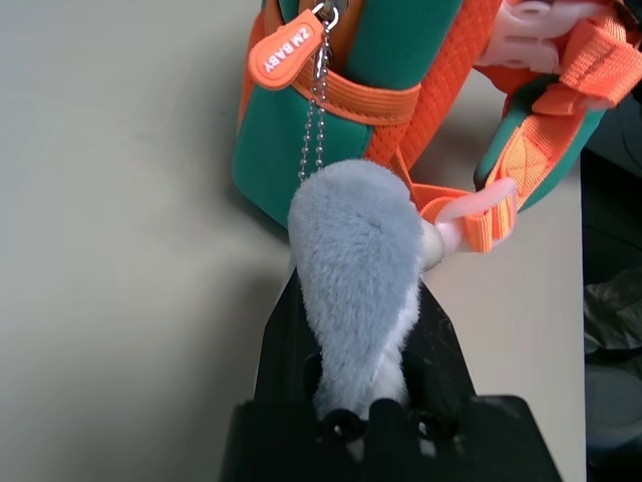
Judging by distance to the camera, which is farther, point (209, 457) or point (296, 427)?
point (209, 457)

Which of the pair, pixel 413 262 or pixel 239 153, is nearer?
pixel 413 262

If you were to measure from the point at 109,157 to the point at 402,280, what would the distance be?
18.4cm

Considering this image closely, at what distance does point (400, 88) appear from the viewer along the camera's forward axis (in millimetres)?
143

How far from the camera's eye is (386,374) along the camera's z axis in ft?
0.263

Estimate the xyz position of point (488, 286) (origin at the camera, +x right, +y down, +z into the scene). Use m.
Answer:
(0.101, 0.026, 0.242)

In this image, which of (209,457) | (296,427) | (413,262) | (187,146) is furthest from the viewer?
(187,146)

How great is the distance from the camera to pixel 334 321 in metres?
0.085

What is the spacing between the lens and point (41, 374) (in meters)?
0.142

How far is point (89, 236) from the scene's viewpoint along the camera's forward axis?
0.178 metres

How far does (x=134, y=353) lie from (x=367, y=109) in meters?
0.132

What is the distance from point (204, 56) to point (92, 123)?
107mm

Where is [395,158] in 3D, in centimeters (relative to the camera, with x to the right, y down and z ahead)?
(3.1, -3.7, 17.0)

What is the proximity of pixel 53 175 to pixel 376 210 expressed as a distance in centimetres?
17.3

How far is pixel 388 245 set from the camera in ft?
0.301

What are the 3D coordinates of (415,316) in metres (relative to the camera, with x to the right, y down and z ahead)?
(0.021, 0.017, 0.089)

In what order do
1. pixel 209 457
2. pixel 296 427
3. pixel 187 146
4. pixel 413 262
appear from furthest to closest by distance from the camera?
pixel 187 146 > pixel 209 457 > pixel 413 262 > pixel 296 427

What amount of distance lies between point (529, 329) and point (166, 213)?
21.4cm

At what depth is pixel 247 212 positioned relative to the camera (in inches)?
8.46

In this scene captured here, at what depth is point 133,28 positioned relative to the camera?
0.913 ft

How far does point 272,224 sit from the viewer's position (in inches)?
8.47

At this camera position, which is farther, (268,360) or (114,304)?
(114,304)

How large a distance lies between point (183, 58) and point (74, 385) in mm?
226
